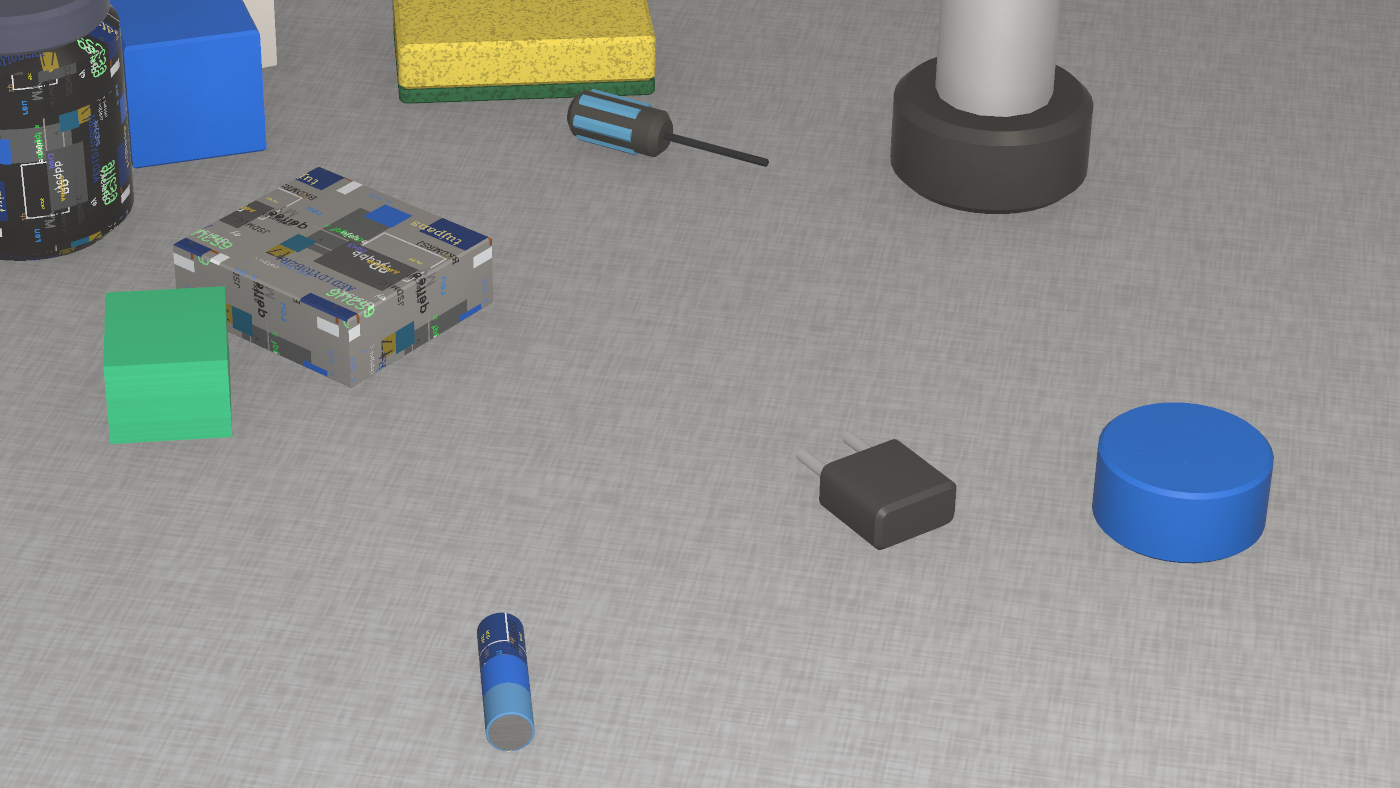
The depth of the block seen at (x=167, y=365) is 109.1 cm.
The Euclidean distance from the cube seen at (x=191, y=80) to the battery seen at (x=505, y=682) measures 36.9 cm.
The distance from the camera to the battery seen at (x=505, y=682) is 97.5 cm.
Along the camera's viewing axis, the point at (x=605, y=423) is 112.0 cm out.
The block seen at (x=167, y=365) and the sponge seen at (x=521, y=49) are 27.1 cm apart.
